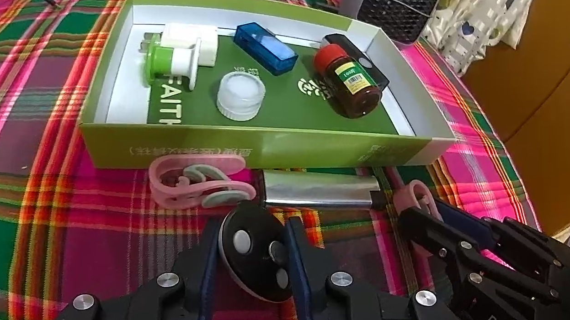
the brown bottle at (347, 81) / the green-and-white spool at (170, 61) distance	0.12 m.
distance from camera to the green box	0.14 m.
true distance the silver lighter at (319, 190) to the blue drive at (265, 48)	0.11 m.
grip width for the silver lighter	0.02 m.
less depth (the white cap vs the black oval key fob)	The black oval key fob.
